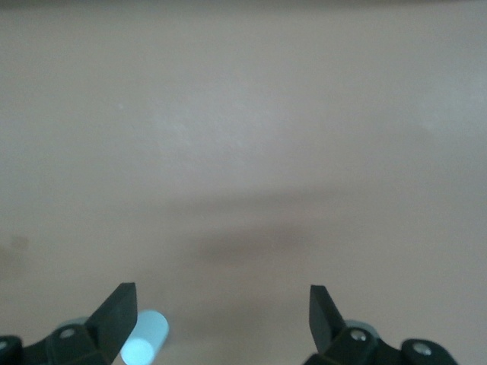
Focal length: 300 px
What is the two-direction offset between the gripper axis and the blue cup near (144,339)? I need it in inches. Answer: 5.8 to the left, then 8.8 down
What forward distance along the approach axis separates the fingertips from the blue cup near (144,339)? I need it in inches. Answer: 11.0
